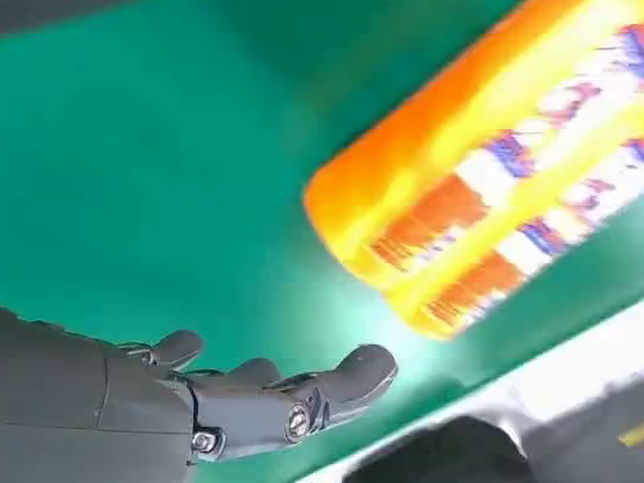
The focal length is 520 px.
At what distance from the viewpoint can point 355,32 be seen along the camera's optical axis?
0.261 meters

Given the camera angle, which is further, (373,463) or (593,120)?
(373,463)

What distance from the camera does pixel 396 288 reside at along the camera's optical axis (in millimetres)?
333

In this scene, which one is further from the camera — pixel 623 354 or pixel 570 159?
pixel 623 354

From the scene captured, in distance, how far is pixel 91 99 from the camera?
0.239 m

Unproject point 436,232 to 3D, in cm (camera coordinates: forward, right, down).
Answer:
(29.2, 6.2, -0.5)

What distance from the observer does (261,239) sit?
1.143ft

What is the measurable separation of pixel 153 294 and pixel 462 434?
1.845ft

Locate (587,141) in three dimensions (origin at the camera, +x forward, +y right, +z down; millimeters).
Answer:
(286, 137, -52)

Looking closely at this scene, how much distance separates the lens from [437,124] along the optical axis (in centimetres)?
26.7

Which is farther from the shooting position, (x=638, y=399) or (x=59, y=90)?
(x=638, y=399)

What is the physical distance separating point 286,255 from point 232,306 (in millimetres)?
63

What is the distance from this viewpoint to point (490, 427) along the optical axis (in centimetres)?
80.7

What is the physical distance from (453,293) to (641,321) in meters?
0.403

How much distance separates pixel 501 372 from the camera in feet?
2.187

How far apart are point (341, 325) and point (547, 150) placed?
0.807 feet

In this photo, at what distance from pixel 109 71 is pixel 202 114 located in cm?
5.1

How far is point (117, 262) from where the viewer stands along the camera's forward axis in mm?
320

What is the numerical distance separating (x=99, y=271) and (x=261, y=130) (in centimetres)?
14.1

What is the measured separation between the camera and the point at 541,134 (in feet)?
0.868

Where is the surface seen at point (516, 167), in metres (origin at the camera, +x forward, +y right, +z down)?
(0.274, 0.098, -0.037)
